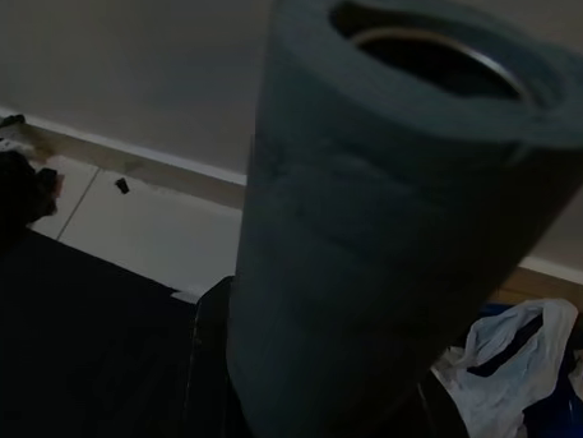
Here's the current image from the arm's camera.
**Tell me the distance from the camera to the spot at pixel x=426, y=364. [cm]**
Roughly 6.1 centimetres from the viewpoint.

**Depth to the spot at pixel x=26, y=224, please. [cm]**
Roughly 78.3 centimetres from the viewpoint.

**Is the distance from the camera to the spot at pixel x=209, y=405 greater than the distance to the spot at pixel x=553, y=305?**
no

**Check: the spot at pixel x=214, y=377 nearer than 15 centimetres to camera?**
yes

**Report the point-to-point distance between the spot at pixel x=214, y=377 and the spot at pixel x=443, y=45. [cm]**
Around 5.1 centimetres.

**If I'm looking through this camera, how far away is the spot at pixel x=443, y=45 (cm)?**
Looks like 6.7 centimetres.

